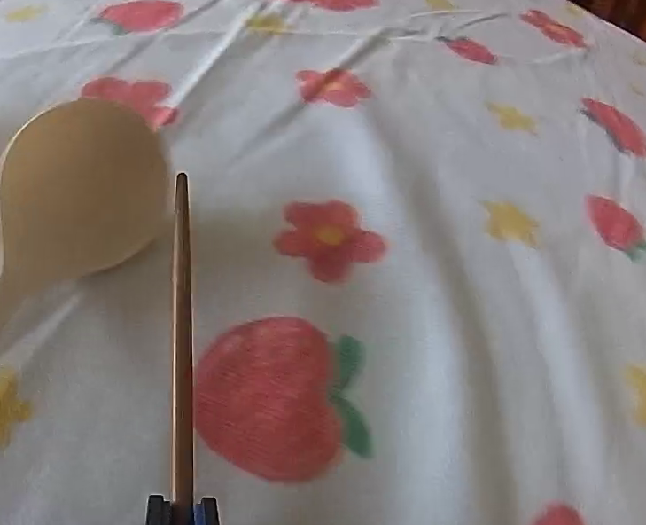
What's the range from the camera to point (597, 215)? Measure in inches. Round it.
~9 inches.
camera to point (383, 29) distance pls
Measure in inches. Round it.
~12 inches.
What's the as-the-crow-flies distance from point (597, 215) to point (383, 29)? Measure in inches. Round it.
~6 inches.
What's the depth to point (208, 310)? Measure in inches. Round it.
~6 inches.
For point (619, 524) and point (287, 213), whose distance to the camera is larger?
Point (287, 213).
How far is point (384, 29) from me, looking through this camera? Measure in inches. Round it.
~12 inches.
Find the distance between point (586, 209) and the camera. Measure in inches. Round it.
~9 inches.
